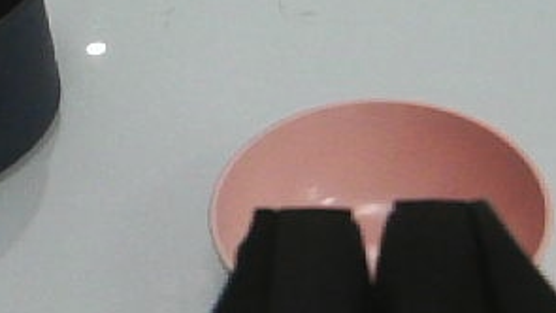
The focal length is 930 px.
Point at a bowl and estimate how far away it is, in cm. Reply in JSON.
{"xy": [366, 155], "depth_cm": 42.3}
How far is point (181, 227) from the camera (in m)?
0.439
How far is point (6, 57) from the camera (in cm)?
44.7
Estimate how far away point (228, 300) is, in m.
0.092
